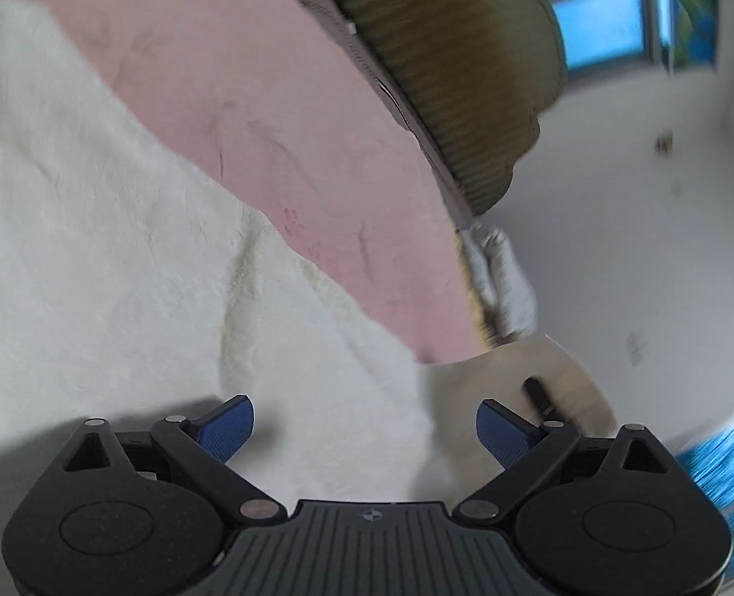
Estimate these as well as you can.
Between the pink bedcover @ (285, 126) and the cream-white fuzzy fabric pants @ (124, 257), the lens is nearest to the cream-white fuzzy fabric pants.
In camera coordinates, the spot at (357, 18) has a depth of 118 cm.
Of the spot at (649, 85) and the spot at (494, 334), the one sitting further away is the spot at (649, 85).
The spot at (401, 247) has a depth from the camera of 46 cm.
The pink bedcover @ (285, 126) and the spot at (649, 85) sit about 233 cm from each other.
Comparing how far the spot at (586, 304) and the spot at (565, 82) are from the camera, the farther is the spot at (586, 304).
